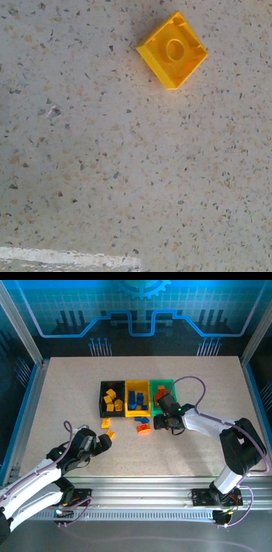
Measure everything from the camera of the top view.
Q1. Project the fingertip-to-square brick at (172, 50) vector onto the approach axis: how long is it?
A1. Around 93 mm

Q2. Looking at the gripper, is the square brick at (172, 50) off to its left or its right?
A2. Right

